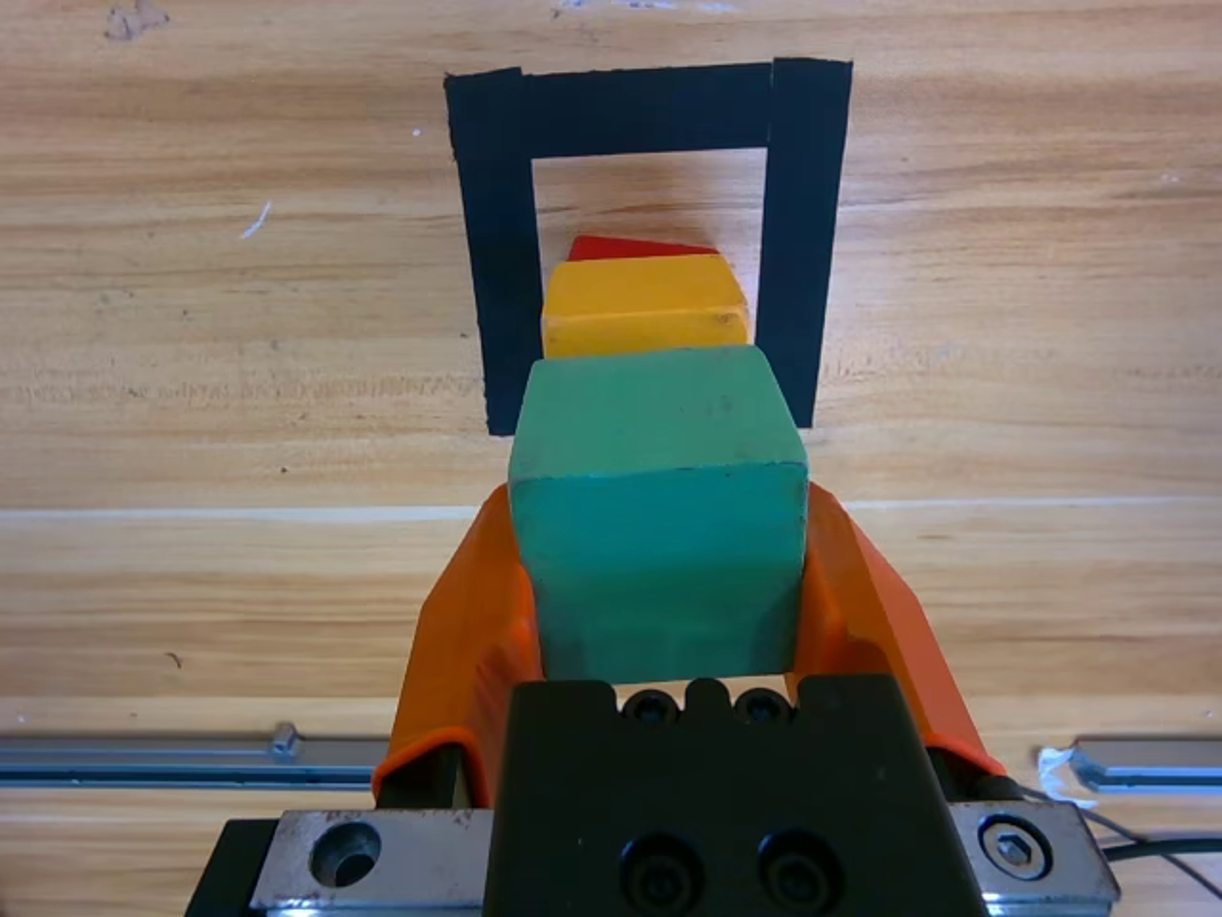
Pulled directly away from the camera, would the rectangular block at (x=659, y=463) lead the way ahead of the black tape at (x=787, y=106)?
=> No
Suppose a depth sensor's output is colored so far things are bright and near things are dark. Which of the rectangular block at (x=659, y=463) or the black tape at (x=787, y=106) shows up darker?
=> The rectangular block
